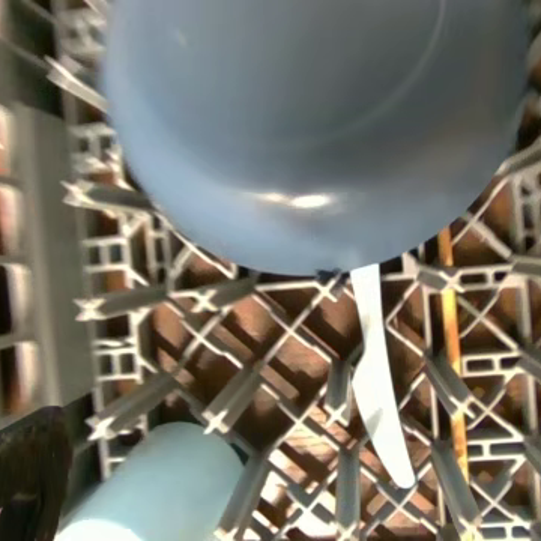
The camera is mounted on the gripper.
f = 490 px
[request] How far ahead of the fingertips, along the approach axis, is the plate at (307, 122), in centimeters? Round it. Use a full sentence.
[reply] In the pointing direction, the distance still to close between the jaws and the plate at (307, 122) is 12 centimeters.
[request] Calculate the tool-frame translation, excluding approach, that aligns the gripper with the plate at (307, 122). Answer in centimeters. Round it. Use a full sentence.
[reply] The gripper should go 1 centimeter to the left and 4 centimeters up.
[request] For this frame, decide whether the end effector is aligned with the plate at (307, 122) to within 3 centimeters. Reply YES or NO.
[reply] NO
